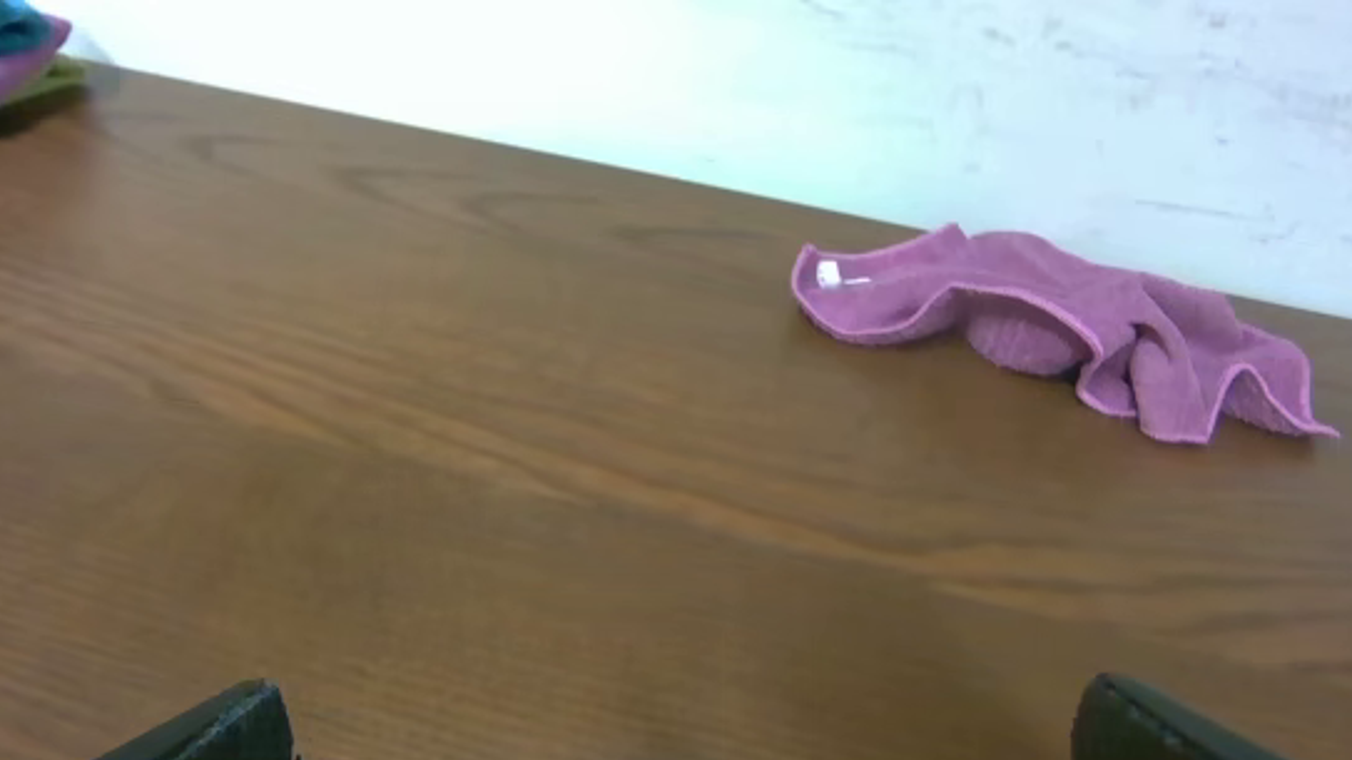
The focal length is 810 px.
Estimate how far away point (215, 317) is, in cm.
40.5
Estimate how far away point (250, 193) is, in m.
0.51
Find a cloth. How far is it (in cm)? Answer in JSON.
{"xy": [1076, 317], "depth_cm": 42.7}
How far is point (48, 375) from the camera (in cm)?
35.7
